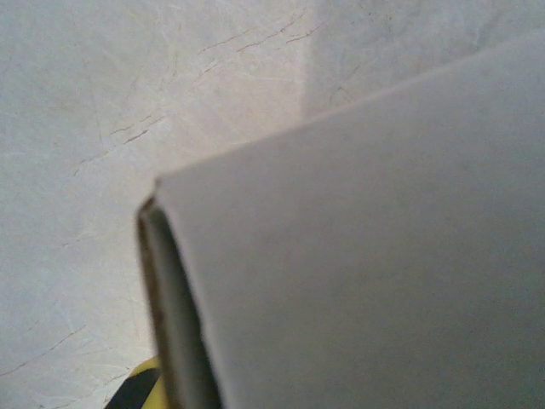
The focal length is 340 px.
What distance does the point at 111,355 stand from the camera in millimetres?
137

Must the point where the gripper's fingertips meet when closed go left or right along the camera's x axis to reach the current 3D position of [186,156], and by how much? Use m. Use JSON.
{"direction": "left", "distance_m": 0.032}

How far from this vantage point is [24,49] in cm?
11.5

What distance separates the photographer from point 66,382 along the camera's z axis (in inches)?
5.36

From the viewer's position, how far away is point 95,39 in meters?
0.12

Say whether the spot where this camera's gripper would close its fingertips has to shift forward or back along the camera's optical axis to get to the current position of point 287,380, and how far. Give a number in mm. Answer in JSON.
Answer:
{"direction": "back", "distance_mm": 33}

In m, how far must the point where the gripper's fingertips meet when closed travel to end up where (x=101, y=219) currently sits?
0.08

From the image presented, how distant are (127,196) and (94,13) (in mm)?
65

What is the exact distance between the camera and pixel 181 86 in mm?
124

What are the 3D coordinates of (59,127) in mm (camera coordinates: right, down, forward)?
(-76, -28, 121)

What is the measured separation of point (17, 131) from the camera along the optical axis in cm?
11.9

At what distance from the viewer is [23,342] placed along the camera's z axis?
131mm

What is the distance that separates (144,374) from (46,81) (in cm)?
10.9

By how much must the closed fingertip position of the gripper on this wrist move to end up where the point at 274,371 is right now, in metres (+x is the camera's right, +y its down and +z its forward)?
(0.001, -0.004, -0.030)

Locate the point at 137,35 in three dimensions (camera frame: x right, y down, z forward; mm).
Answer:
(-47, -61, 119)

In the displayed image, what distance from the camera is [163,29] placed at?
0.394ft

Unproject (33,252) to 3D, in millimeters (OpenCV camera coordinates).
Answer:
(-89, 18, 126)

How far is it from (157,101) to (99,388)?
119 millimetres

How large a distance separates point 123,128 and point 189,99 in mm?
27

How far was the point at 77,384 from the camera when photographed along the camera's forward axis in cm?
13.7

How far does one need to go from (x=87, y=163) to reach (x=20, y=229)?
3.6cm

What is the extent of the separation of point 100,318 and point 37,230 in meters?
0.04
